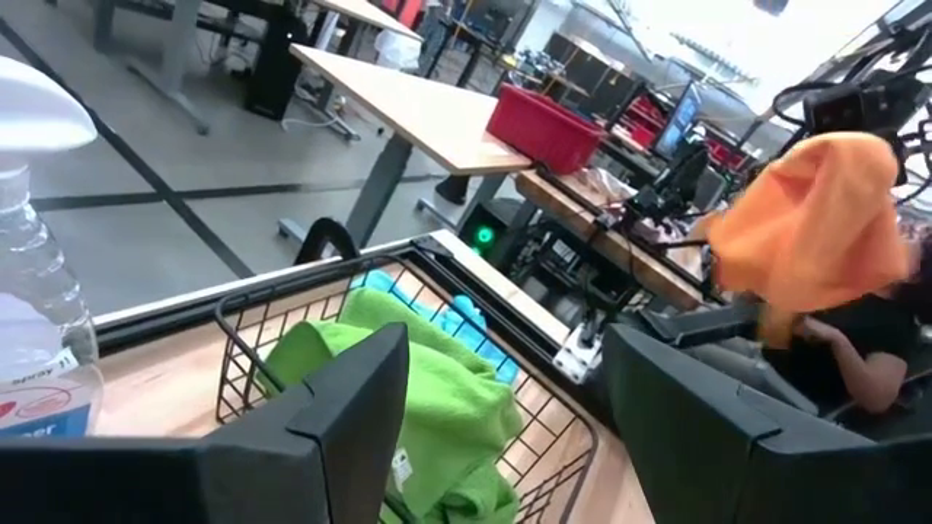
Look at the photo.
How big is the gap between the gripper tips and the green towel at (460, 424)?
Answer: about 27.4 cm
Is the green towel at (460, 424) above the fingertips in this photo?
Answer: no
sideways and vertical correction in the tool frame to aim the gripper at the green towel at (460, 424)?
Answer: left 1.7 cm, down 18.3 cm
